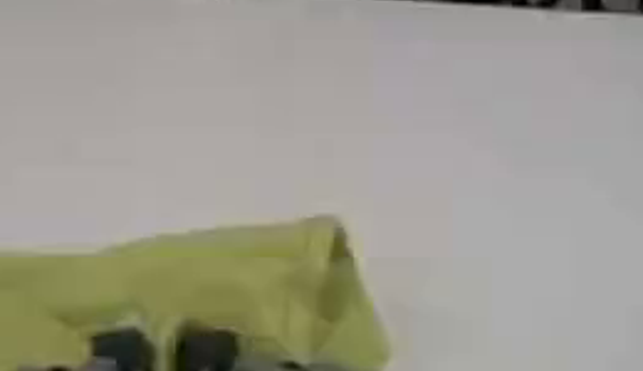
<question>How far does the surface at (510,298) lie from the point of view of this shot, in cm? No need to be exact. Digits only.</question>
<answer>32</answer>
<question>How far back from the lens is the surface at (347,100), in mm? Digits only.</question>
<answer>448</answer>
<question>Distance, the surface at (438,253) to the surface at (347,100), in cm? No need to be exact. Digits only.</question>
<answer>14</answer>
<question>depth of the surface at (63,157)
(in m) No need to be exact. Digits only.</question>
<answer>0.36</answer>
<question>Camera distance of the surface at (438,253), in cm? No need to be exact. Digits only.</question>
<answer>34</answer>
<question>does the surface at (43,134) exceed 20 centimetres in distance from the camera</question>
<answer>yes</answer>
